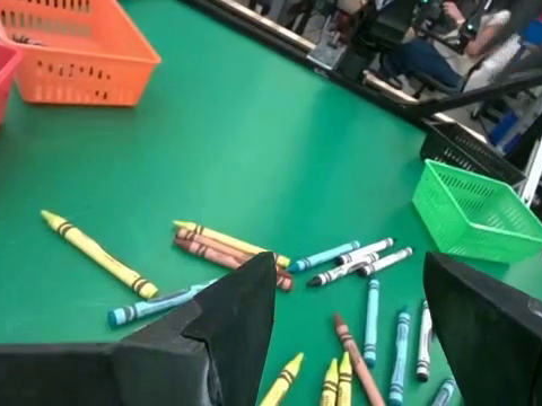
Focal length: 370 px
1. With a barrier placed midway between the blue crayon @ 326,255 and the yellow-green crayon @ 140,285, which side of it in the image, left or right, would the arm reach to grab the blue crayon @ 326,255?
Right.
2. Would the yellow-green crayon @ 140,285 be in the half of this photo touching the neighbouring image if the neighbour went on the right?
No.
